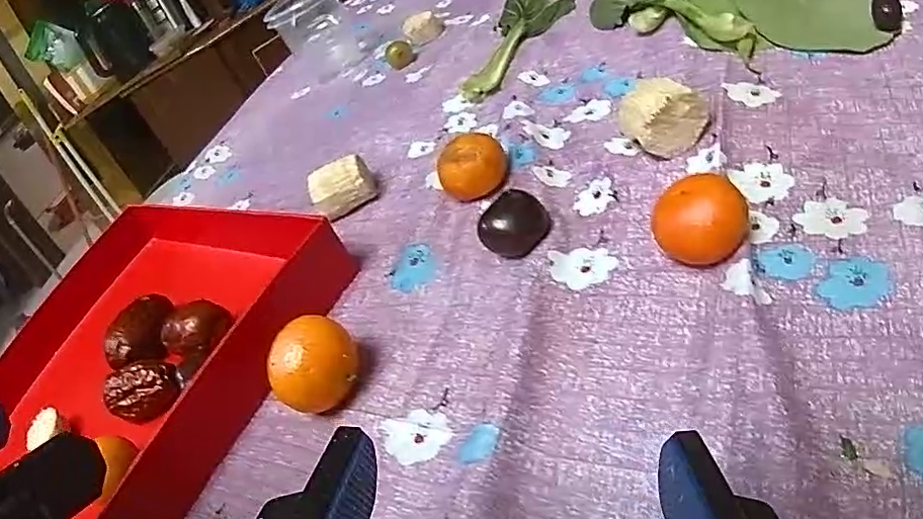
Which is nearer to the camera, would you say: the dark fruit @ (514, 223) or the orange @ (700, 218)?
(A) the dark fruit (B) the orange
(B) the orange
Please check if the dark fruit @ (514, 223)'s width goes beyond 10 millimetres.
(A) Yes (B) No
(A) Yes
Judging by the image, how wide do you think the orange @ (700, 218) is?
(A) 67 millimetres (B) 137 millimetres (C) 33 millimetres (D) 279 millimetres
(C) 33 millimetres
